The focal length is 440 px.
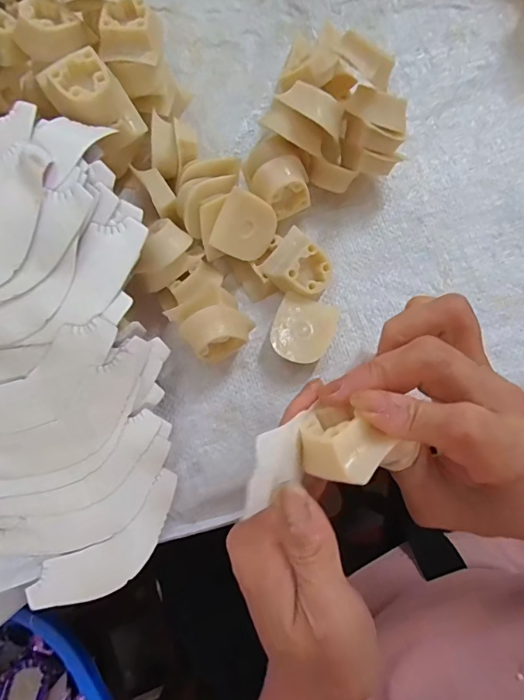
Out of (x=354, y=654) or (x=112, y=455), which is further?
(x=112, y=455)

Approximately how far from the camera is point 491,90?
0.35 m

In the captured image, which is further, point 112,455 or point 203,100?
point 203,100

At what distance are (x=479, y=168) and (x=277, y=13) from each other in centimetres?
20.8

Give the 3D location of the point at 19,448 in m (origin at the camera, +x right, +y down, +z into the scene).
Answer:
(-0.144, 0.058, 0.264)

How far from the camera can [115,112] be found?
0.868ft

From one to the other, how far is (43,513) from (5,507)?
0.02 meters

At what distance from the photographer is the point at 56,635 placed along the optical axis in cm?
35.1

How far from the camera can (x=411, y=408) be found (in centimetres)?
16.4

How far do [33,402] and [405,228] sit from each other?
0.27 metres

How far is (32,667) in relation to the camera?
0.41 metres

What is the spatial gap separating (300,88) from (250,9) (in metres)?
0.16

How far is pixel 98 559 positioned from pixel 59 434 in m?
0.08

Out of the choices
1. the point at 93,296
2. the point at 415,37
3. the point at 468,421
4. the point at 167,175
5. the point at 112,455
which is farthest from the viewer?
the point at 415,37

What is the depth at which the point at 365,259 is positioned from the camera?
0.32m

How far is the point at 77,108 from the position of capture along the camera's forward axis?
0.826ft

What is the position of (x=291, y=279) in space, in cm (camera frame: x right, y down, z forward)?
(1.9, -4.6, 29.2)

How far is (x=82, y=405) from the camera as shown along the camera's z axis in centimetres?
26.0

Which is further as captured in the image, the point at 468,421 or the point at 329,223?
the point at 329,223

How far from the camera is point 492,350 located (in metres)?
0.30

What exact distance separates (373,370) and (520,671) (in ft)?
0.60

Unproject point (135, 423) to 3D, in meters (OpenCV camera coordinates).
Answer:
(-0.078, 0.045, 0.272)

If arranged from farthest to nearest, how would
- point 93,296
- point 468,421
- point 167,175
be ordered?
point 167,175 → point 93,296 → point 468,421
